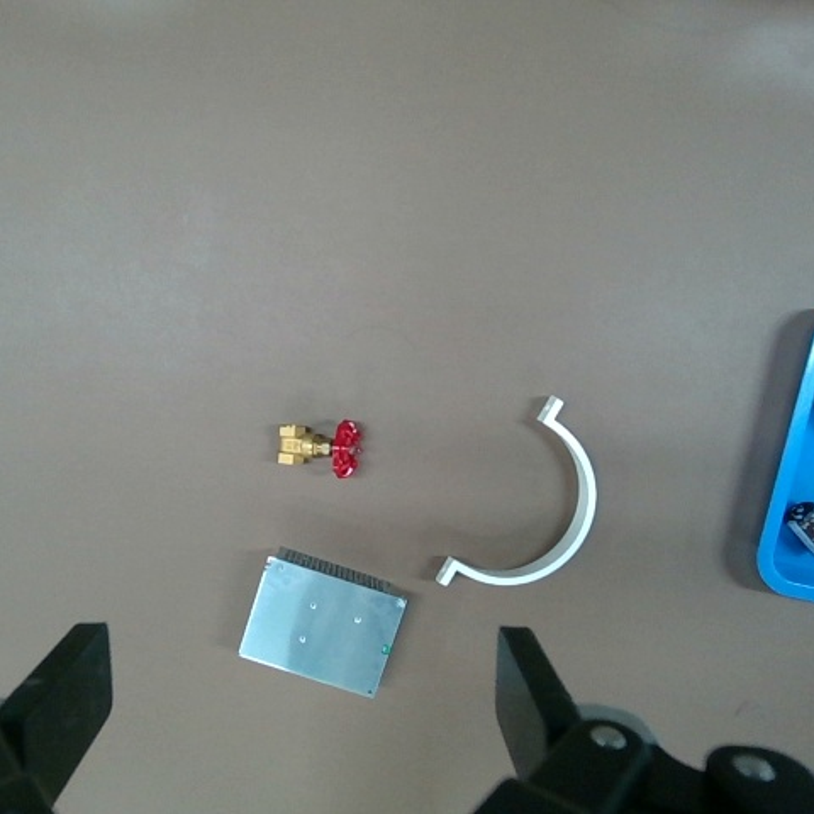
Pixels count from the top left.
How far away from the fingertips is the grey box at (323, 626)? 44.3 centimeters
